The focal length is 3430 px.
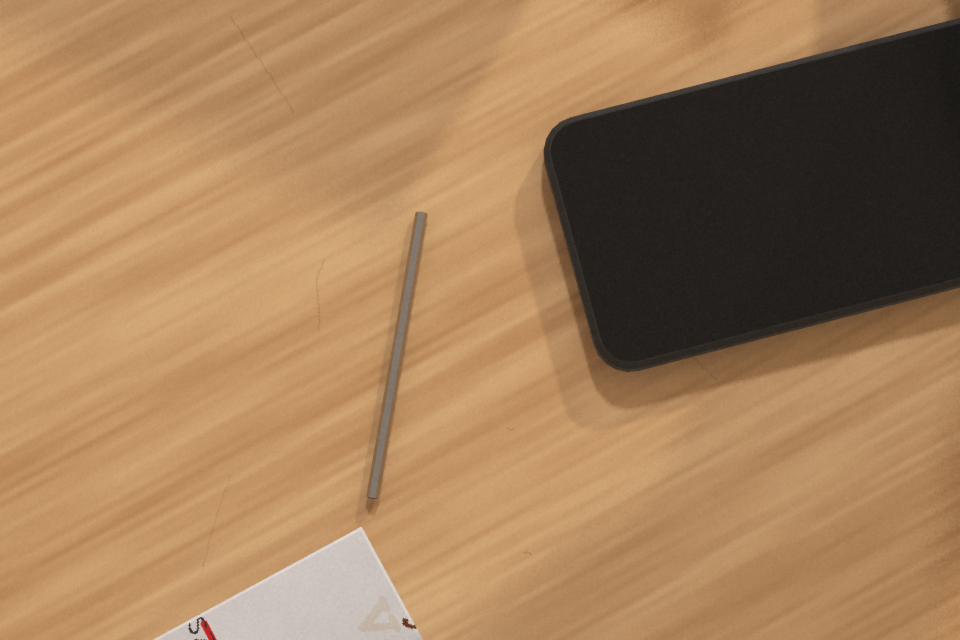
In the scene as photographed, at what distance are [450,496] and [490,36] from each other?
13.4cm

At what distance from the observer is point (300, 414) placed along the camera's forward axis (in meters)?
0.973

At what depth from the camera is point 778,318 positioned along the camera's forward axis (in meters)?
0.971

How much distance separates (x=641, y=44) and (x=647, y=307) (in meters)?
0.079

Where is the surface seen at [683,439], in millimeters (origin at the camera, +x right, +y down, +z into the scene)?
(58, 34, 973)

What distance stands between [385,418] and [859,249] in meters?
0.143

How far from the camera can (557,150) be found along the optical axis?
979mm

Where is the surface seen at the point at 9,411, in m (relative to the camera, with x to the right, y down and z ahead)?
(-0.133, 0.026, 0.973)

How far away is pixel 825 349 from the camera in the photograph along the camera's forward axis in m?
0.978

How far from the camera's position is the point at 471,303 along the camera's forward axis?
97.9 centimetres

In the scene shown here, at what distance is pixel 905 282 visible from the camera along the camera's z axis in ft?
3.191

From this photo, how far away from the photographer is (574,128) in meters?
0.980

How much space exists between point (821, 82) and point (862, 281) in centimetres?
5.9

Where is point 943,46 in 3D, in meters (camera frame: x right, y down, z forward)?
(0.133, -0.078, 0.985)

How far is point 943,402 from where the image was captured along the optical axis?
975 mm

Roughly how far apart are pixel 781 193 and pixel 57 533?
0.227m

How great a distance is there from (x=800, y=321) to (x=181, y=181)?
181mm

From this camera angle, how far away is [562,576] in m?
0.966
